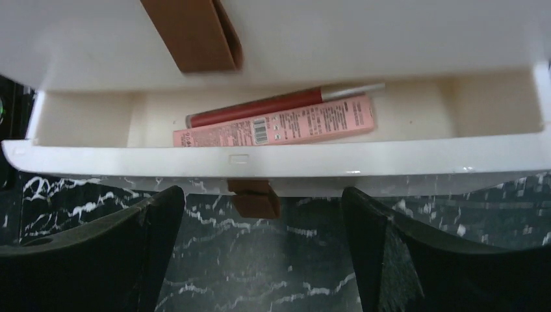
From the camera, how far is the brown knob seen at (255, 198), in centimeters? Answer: 16.4 cm.
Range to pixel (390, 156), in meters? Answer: 0.116 m.
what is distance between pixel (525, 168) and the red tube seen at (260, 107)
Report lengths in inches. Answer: 5.5 in.
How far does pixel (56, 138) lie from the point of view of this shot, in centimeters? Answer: 15.8 cm.
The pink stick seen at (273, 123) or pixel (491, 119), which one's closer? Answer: Pixel (491, 119).
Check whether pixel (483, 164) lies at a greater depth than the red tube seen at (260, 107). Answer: No.
